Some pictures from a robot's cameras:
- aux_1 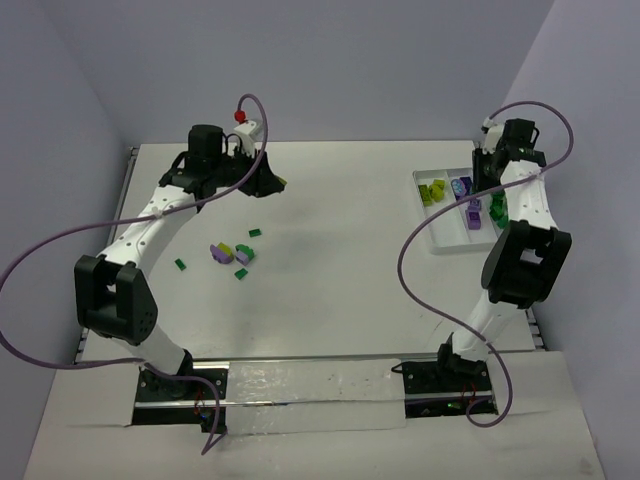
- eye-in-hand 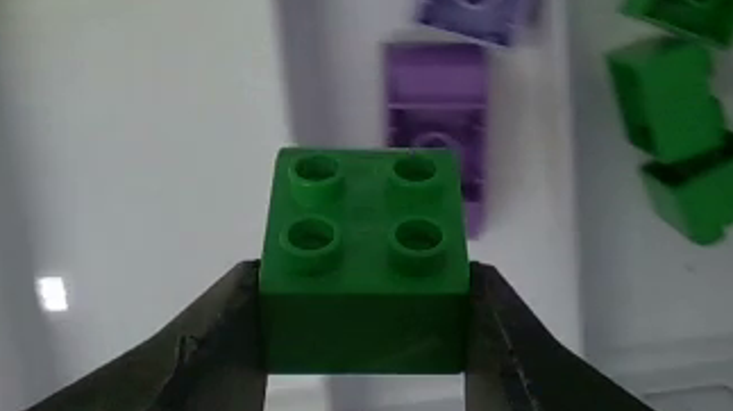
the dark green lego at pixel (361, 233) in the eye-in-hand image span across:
3.3 centimetres
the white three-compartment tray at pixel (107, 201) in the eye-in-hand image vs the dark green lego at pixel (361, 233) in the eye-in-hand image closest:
The dark green lego
